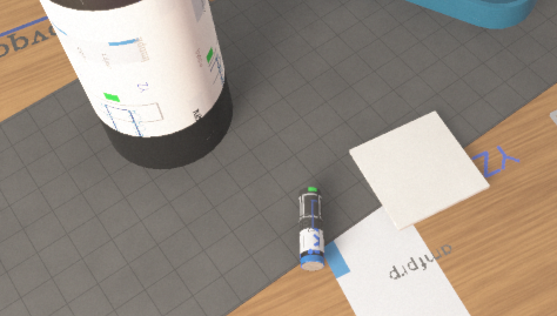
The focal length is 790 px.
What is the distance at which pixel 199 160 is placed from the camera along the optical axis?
20.73 inches

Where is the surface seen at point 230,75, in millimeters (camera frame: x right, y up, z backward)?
(-34, 58, -561)

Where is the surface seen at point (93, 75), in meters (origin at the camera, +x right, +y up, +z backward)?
(-0.104, 0.046, -0.447)

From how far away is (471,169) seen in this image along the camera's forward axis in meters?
0.50

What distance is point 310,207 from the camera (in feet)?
1.59

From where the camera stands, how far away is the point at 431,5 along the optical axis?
0.57 meters

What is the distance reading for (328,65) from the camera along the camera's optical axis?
0.56 meters

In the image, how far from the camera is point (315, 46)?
568 millimetres

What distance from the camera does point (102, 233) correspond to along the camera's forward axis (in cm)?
50.5

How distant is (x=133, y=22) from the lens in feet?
1.33

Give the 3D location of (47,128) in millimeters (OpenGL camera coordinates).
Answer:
(-160, 20, -552)

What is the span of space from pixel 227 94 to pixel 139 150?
0.07 m

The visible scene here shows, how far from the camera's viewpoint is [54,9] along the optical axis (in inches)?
15.96
